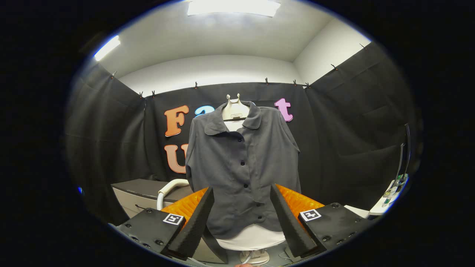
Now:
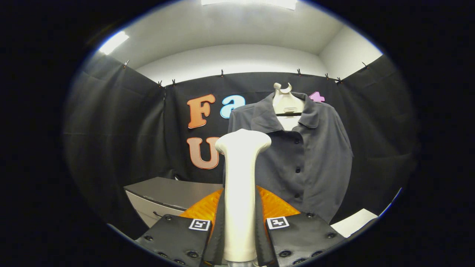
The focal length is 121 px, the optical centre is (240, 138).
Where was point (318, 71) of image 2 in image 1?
[289, 78]
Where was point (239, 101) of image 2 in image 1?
[209, 110]
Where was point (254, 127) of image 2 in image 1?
[207, 130]
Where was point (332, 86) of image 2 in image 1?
[299, 91]
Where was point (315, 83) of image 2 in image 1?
[282, 90]
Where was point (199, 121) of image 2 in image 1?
[175, 130]
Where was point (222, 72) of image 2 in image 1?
[196, 84]
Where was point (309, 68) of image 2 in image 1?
[281, 76]
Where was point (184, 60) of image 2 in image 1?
[164, 72]
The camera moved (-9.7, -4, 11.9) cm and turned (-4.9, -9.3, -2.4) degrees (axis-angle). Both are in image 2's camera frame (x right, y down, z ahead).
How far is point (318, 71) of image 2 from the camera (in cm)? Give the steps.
Same point in image 1: (289, 78)
Lens distortion: too large to triangulate
Estimated depth ≈ 112.7 cm
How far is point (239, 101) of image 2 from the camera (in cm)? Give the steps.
Same point in image 1: (209, 110)
Lens distortion: too large to triangulate
Estimated depth ≈ 106.5 cm
